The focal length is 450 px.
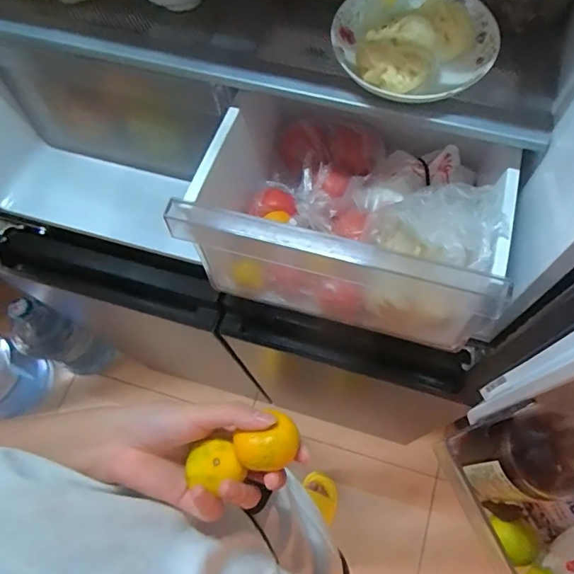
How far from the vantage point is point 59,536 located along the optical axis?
0.257 metres

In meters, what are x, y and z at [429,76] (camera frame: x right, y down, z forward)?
(0.142, -0.206, 0.437)

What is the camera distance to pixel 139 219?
2.187 ft

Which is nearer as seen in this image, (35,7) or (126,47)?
(126,47)

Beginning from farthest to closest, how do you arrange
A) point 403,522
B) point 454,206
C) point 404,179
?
point 403,522 → point 404,179 → point 454,206

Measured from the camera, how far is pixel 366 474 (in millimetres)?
1324

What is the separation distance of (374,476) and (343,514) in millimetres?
139

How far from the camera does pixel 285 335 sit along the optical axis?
695 mm

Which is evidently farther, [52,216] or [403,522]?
[403,522]

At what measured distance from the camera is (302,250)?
1.432 feet

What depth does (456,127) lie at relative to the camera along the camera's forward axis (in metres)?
0.441

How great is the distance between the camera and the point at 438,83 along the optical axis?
18.00 inches

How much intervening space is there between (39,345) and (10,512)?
49.49 inches

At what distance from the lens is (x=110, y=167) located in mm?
761

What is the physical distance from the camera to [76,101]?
26.19 inches

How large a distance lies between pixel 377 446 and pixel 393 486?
0.403 ft

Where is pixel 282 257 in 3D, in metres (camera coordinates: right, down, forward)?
(-0.003, -0.029, 0.456)

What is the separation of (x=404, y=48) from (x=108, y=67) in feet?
1.141

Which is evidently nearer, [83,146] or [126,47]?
[126,47]

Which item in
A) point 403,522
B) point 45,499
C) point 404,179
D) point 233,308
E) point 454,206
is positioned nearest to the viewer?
point 45,499

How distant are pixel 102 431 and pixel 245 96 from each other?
39.2cm

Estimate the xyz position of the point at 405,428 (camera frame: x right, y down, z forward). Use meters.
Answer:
(0.352, 0.417, 1.291)

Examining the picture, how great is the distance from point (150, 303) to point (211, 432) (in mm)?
465
